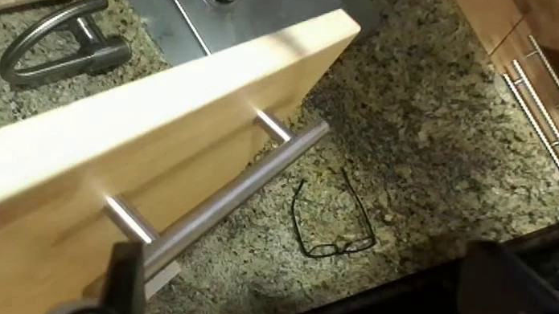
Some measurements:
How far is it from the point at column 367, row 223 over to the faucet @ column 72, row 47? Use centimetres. Approximately 64.5 cm.
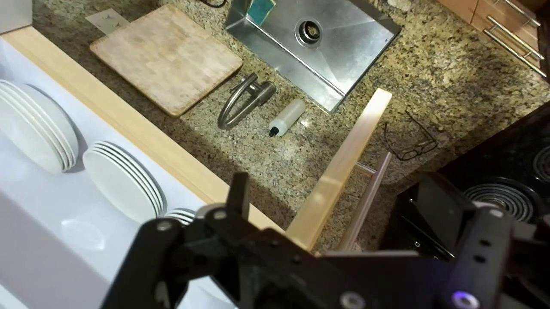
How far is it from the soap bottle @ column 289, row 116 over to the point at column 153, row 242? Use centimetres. Approximately 104.2 cm.
